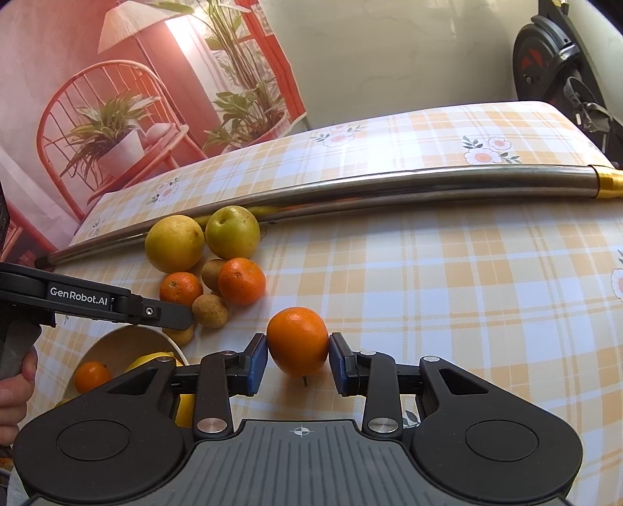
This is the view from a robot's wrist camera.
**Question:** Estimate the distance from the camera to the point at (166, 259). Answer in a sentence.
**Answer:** From the lens, the point at (166, 259) is about 24.3 cm away.

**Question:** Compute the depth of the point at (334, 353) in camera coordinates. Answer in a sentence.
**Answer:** The camera sees the point at (334, 353) at a depth of 11.8 cm.

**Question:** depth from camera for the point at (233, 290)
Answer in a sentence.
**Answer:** In camera coordinates, the point at (233, 290) has a depth of 20.5 cm.

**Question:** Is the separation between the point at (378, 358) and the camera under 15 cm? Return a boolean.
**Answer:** True

